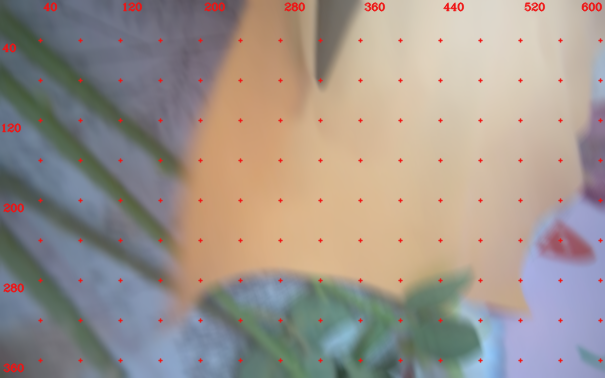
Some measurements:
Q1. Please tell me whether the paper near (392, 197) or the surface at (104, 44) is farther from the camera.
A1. the paper near (392, 197)

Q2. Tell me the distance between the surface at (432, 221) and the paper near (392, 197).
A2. approximately 5.5 cm

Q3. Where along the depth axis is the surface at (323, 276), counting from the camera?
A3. approximately 12.6 cm

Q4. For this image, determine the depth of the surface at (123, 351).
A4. approximately 8.6 cm

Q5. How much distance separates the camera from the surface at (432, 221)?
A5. approximately 16.7 cm

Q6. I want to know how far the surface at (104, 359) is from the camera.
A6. approximately 8.3 cm

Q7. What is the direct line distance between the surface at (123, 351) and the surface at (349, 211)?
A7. approximately 11.8 cm

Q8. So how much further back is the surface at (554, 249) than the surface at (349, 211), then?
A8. approximately 33.1 cm

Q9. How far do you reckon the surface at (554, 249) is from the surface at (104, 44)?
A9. approximately 73.0 cm

